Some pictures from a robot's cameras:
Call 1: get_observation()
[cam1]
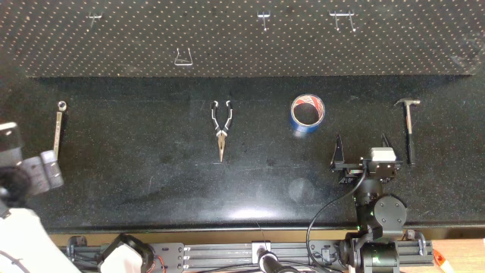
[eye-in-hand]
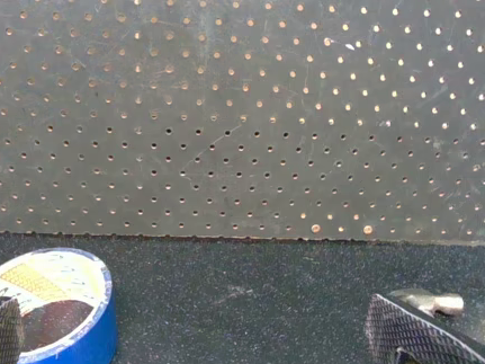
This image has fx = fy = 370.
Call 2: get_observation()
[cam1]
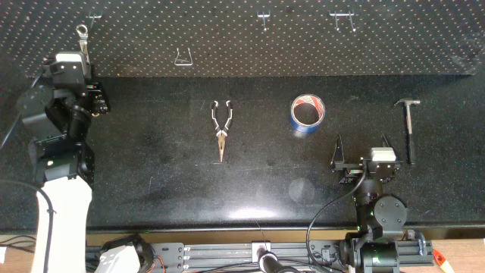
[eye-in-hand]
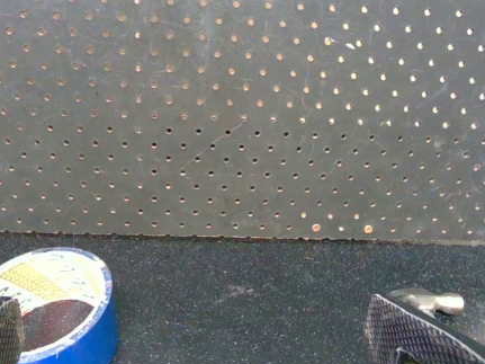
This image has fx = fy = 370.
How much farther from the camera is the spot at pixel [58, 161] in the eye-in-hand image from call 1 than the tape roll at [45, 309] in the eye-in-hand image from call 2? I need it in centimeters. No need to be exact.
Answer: 5 cm
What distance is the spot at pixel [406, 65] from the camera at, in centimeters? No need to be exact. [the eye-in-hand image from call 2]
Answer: About 32 cm
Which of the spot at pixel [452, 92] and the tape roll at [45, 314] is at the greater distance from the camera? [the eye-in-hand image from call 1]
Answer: The spot at pixel [452, 92]
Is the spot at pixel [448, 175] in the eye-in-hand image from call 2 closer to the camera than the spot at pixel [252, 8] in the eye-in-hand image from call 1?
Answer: No
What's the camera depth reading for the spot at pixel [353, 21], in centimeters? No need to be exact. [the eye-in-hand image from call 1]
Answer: About 30 cm
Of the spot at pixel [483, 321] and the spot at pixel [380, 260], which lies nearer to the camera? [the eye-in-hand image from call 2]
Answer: The spot at pixel [483, 321]
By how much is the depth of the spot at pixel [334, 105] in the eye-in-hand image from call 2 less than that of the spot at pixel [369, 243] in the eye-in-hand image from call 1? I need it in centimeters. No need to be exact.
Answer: 5 cm
